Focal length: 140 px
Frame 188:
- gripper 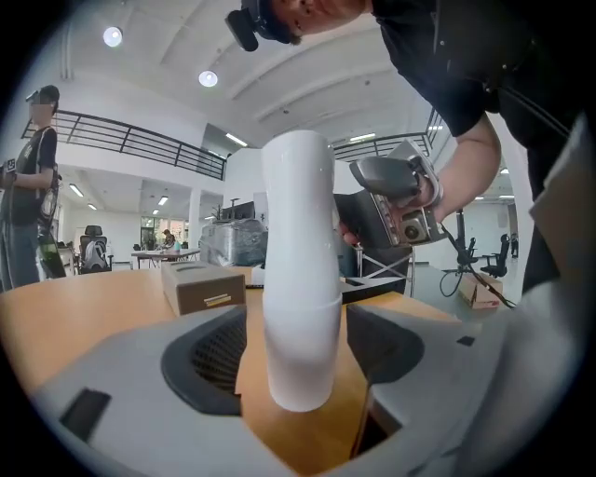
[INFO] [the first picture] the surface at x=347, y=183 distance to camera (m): 2.87
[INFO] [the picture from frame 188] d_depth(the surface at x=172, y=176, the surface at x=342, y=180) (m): 0.63
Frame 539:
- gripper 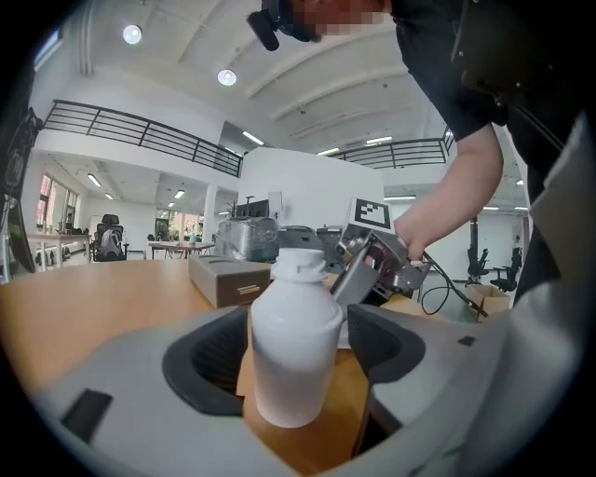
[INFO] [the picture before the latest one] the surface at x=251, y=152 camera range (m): 4.39
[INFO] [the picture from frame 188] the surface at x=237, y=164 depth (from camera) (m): 4.82
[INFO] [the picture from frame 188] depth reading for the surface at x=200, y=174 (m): 4.38
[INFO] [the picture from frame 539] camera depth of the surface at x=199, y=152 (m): 3.95
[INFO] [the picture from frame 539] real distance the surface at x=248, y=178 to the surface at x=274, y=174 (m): 1.37
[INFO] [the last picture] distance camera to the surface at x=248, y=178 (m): 5.05
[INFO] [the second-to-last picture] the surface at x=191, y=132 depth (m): 3.89
